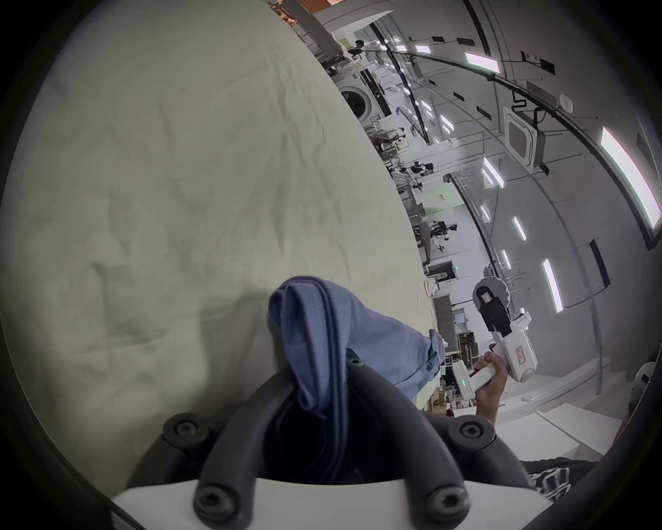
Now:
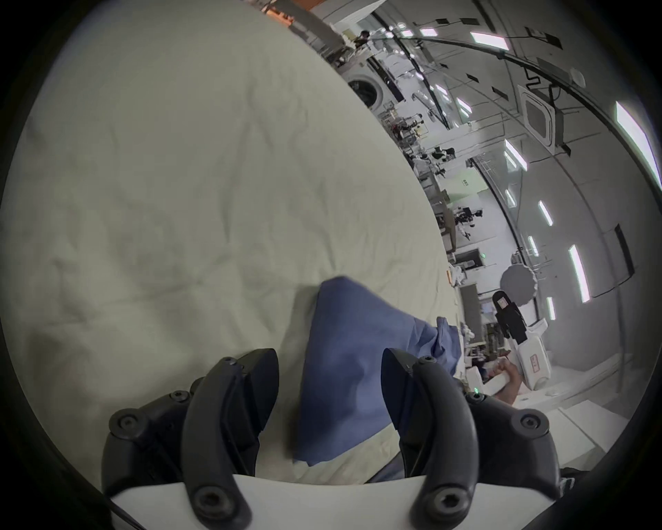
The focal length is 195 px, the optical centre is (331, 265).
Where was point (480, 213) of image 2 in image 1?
[455, 227]
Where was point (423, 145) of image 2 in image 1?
[403, 159]
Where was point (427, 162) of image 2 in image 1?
[405, 175]
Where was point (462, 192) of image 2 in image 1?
[438, 206]
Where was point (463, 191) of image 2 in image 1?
[438, 205]
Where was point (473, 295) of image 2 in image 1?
[446, 306]
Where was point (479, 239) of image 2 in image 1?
[453, 252]
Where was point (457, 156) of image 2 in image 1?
[435, 171]
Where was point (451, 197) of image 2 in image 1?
[426, 211]
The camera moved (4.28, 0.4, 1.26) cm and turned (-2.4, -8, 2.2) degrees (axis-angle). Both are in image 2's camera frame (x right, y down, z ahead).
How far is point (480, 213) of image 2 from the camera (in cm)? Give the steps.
Same point in image 1: (455, 227)
Lens distortion: too large to triangulate
Depth by eye: about 367.8 cm
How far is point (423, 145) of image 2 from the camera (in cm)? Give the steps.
Same point in image 1: (403, 159)
Lens distortion: too large to triangulate
Depth by eye: about 583.2 cm
